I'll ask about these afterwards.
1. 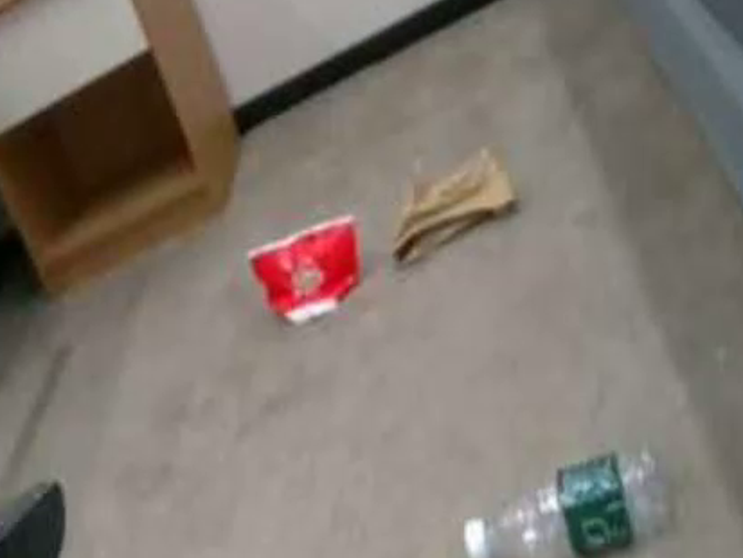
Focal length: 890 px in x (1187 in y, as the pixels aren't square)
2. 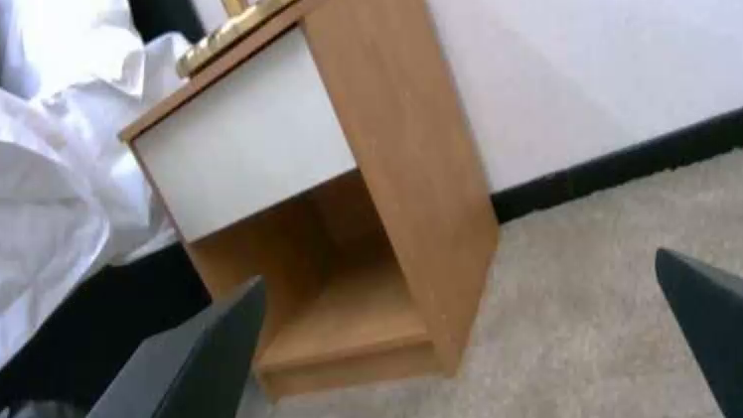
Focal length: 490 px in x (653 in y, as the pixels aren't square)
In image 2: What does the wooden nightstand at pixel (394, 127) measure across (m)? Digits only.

0.50

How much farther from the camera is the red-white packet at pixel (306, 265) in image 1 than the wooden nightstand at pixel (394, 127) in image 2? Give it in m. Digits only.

0.62

